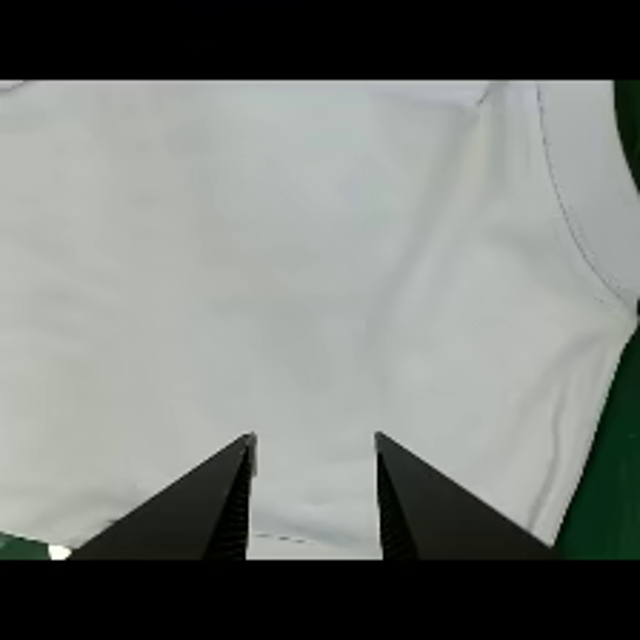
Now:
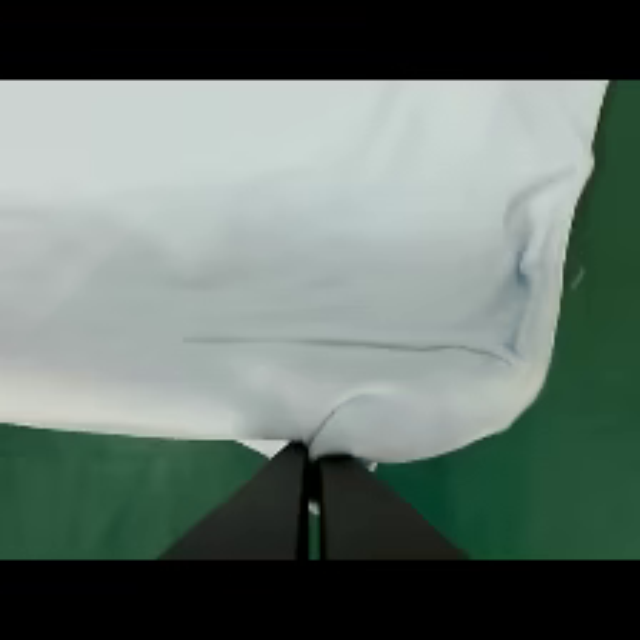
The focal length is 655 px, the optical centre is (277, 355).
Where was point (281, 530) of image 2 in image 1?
on the gripper
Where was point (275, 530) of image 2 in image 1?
on the gripper
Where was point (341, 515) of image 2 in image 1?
on the gripper
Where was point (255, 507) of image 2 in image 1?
on the gripper
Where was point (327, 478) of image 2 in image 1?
on the gripper
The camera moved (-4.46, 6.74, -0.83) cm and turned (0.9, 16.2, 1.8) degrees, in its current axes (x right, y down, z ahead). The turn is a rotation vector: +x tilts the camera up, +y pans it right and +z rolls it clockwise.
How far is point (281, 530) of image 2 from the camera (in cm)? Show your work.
In image 1: it moves with the camera, so can't triangulate
Estimated depth ~ 11.4 cm
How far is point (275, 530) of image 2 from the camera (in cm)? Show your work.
In image 1: it moves with the camera, so can't triangulate
Estimated depth ~ 11.4 cm
